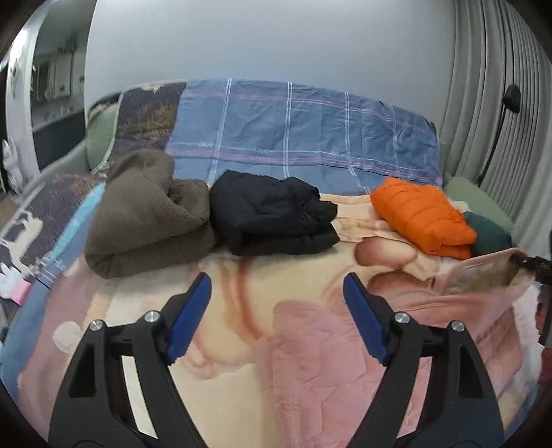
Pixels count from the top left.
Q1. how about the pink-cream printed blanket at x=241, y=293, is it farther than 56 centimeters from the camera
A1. No.

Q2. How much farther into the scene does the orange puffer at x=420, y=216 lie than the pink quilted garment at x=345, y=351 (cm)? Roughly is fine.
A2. Roughly 24 centimeters.

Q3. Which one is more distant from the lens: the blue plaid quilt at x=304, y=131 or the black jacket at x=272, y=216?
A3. The blue plaid quilt.

